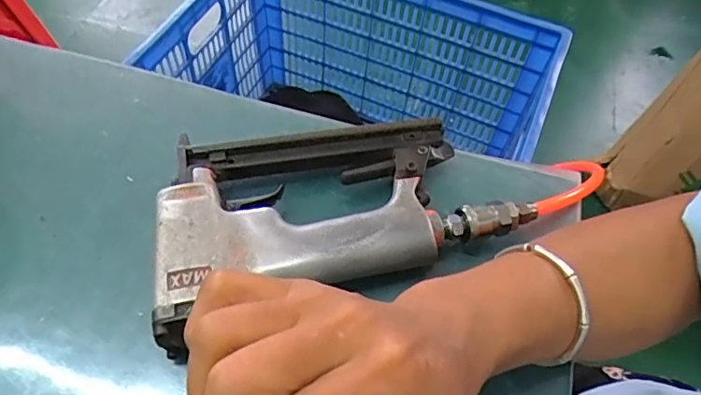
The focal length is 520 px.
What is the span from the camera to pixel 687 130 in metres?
0.97

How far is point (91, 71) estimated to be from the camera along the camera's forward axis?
40.5cm

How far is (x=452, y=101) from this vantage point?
48.14 inches

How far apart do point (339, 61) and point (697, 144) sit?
77.1cm

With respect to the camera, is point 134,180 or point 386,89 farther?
point 386,89

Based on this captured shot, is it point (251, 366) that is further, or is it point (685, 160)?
point (685, 160)

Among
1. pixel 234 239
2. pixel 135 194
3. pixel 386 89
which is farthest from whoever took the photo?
pixel 386 89

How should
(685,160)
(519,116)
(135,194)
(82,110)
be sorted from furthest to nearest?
(519,116) → (685,160) → (82,110) → (135,194)

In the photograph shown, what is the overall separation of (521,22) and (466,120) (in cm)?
30.4

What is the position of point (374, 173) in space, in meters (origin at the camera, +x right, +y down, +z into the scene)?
(0.016, -0.016, 0.344)

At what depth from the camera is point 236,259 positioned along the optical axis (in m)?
0.29

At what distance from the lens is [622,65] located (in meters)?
1.62

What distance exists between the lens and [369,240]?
30.1 centimetres

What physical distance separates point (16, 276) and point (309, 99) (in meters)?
1.08

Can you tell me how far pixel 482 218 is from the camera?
1.058 ft

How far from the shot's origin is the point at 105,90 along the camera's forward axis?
393mm

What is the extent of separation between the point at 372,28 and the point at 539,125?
483 millimetres

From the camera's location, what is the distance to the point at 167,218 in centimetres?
29.2

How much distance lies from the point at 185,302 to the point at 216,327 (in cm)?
11.6

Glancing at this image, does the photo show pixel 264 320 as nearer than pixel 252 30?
Yes

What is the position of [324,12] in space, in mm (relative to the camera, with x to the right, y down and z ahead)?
(-58, -414, 1168)

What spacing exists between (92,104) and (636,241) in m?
0.37

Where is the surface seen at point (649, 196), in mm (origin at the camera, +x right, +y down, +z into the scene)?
(646, -3, 1125)
